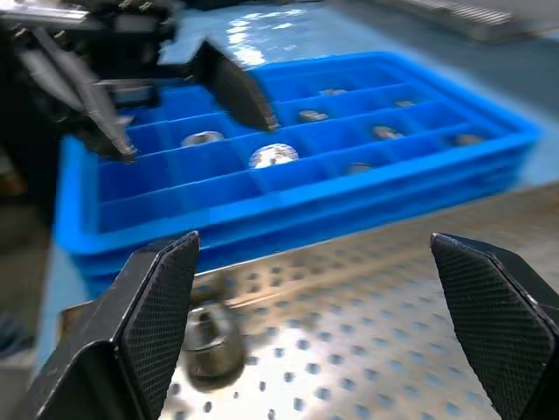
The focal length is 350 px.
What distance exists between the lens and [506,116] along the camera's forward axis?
294 mm

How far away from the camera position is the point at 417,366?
19.6 cm

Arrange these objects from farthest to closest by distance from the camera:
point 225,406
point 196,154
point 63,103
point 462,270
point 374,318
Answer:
point 196,154
point 374,318
point 225,406
point 63,103
point 462,270

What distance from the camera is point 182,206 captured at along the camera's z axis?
0.255 metres

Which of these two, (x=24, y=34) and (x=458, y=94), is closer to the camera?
(x=24, y=34)

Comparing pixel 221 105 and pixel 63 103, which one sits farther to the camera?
pixel 221 105

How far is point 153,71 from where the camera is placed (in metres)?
0.184

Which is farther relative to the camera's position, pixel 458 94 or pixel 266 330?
pixel 458 94

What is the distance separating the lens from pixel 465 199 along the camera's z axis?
284mm

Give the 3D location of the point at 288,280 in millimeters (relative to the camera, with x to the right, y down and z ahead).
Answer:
(10, 46, 226)

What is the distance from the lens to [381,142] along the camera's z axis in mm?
291

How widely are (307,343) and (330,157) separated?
144 mm

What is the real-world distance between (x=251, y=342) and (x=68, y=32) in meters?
0.184

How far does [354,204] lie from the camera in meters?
0.233

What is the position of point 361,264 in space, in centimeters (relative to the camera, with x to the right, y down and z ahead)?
(6.1, 3.9, 24.2)

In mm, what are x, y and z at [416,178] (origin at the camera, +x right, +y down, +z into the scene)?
(101, -22, 243)

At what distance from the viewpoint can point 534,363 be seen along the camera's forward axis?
62mm

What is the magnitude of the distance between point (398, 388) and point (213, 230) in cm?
13.6

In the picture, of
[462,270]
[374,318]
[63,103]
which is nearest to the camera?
[462,270]

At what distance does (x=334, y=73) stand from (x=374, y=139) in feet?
0.416

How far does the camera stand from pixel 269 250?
0.237 meters

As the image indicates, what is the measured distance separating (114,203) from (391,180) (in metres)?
0.188

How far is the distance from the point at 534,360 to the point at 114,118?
15.6 centimetres
